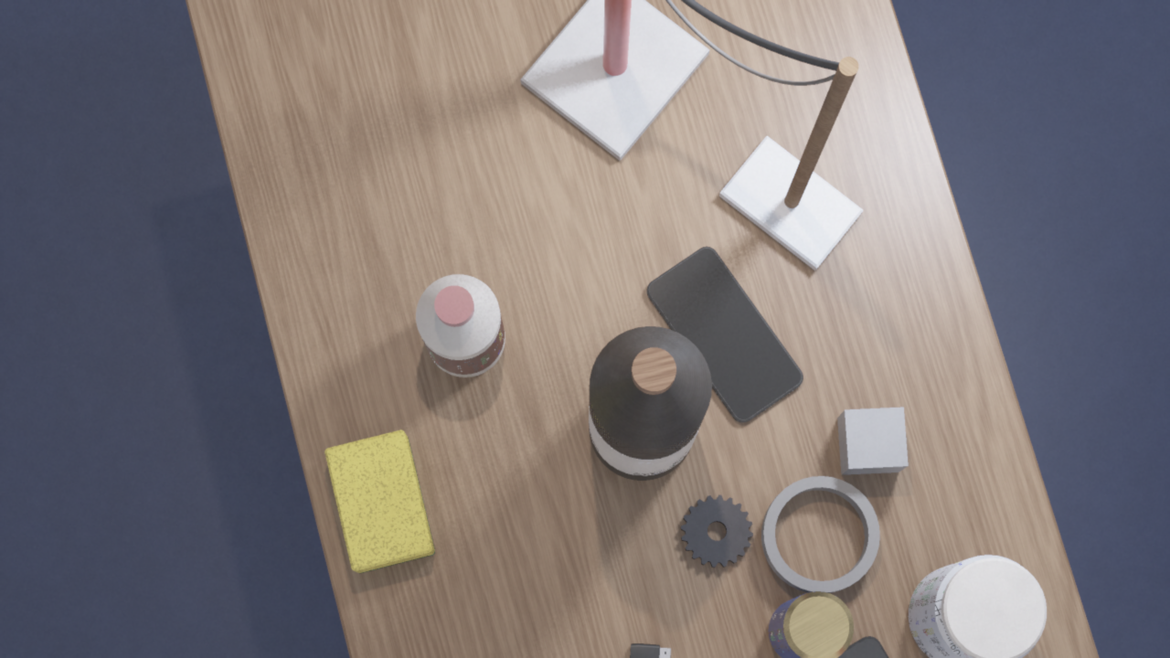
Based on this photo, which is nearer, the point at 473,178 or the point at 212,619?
the point at 473,178

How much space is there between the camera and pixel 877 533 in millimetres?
1609

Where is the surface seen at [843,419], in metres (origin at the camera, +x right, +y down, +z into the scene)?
(0.210, 0.073, 1.614)

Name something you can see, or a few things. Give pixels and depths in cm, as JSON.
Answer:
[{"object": "phone", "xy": [726, 334], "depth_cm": 165.4}, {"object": "can", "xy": [812, 627], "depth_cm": 148.7}]

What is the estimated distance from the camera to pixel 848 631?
148.6 centimetres

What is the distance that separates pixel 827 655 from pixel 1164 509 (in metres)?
1.113

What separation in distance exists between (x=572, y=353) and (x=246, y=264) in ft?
3.141

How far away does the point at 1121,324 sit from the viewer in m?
2.500

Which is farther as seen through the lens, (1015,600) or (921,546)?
(921,546)

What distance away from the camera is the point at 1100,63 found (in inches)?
100.81

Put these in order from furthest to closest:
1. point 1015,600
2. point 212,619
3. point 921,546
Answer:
point 212,619 > point 921,546 > point 1015,600

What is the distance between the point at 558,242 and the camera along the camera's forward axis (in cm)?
167.7

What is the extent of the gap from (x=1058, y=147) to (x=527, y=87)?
107.1 cm

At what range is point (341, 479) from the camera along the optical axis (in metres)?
1.603

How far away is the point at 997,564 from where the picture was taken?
58.16 inches

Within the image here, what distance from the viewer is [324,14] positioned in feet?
5.619

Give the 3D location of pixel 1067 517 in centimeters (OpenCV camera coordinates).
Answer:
(59.7, 23.4, 245.7)

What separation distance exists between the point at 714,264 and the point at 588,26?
0.762 feet
